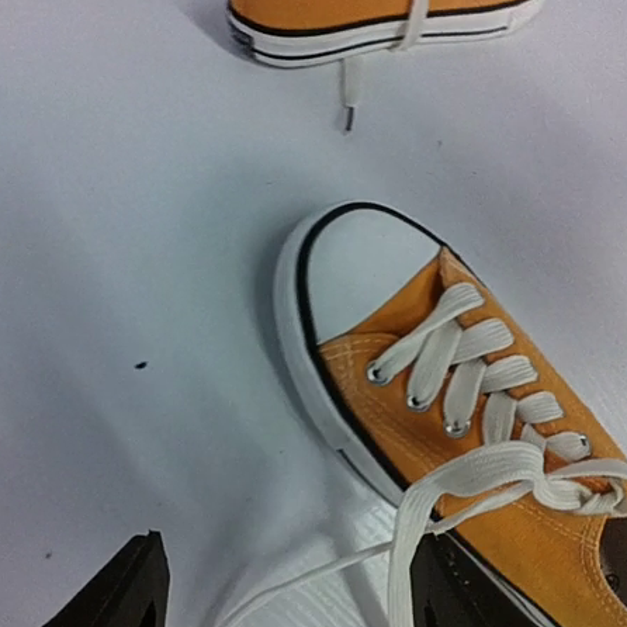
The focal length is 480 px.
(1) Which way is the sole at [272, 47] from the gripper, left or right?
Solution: Left
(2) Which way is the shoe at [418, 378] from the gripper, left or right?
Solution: Right
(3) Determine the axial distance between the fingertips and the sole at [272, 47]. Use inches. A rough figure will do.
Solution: 8 inches
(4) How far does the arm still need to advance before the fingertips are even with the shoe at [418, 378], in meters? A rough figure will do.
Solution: 0.07 meters
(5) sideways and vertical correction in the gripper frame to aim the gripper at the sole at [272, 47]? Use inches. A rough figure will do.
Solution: Left: 1 inch, up: 5 inches
